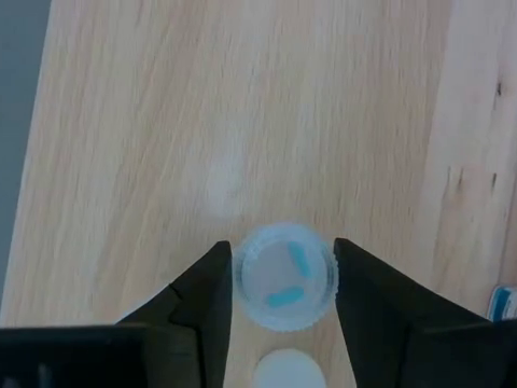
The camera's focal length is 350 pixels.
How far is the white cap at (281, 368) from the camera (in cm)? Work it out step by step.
True size ≈ 3.0 cm
Opposite edges: (255, 368), (320, 368)
Size in the image = 320 − 255 = 65 px
Depth = focal length × true size / size in the image = 350 × 3.0 / 65 = 16.2 cm
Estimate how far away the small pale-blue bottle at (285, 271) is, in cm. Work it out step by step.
True size ≈ 3.2 cm
Opposite edges: (285, 223), (285, 331)
Size in the image = 331 − 223 = 108 px
Depth = focal length × true size / size in the image = 350 × 3.2 / 108 = 10.4 cm
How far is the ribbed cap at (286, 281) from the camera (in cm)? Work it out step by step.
True size ≈ 3.2 cm
Opposite edges: (283, 223), (289, 331)
Size in the image = √((289 − 283)² + (331 − 223)²) = 108 px
Depth = focal length × true size / size in the image = 350 × 3.2 / 108 = 10.4 cm
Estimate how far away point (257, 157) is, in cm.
16.7
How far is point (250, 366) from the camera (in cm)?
16.6
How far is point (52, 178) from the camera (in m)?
0.18
